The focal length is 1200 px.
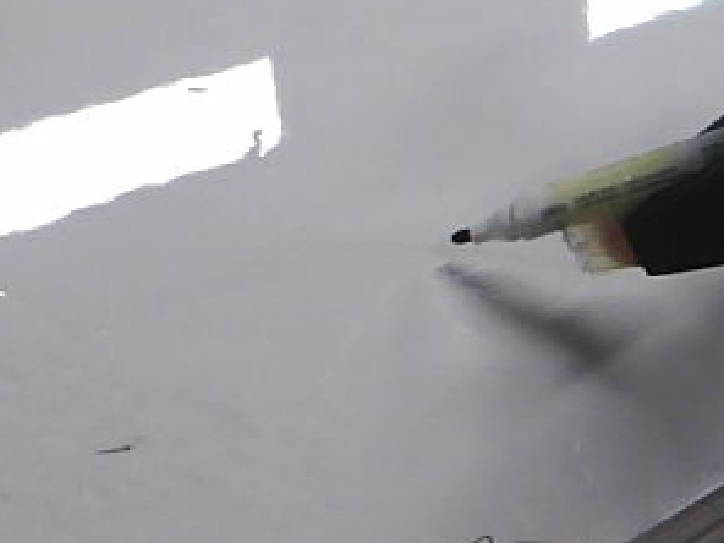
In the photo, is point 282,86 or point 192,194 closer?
point 192,194

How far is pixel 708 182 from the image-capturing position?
36.6cm

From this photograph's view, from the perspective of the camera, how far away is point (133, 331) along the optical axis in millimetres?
374

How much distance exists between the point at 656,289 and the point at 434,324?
9.8 cm

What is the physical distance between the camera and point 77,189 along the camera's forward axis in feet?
1.27

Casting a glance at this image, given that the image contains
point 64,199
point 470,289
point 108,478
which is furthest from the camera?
point 470,289

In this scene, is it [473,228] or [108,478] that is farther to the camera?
[473,228]

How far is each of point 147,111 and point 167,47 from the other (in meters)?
0.03

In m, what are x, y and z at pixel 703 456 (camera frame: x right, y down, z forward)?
(0.124, 0.068, 0.430)

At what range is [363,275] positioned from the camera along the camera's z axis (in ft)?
1.35

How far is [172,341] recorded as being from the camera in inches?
14.85

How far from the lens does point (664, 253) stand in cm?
38.2

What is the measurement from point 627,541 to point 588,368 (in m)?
0.06

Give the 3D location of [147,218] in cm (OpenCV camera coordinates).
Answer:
(-6.7, -1.7, 39.1)

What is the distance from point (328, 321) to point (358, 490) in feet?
0.19

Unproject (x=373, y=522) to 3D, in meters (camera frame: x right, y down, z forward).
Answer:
(0.004, 0.078, 0.376)

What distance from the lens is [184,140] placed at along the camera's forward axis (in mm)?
407

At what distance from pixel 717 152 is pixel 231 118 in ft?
0.53

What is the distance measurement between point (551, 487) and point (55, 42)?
0.22 m

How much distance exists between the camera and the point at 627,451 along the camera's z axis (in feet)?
1.38

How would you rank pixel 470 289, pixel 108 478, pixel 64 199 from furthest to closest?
pixel 470 289 > pixel 64 199 > pixel 108 478

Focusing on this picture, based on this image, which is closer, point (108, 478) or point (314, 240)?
point (108, 478)

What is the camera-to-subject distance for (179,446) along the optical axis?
1.196ft
